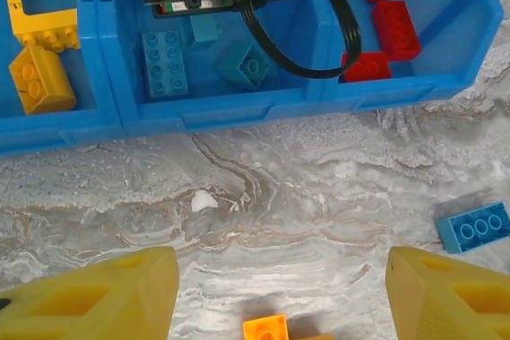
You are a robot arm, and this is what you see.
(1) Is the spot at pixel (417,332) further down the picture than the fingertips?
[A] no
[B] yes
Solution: B
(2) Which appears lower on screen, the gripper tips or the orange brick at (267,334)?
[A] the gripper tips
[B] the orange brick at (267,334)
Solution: B
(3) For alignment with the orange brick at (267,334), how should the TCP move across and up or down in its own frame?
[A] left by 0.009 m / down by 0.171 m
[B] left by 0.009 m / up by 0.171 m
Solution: A
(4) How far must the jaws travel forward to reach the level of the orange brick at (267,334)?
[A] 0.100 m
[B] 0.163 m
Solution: A
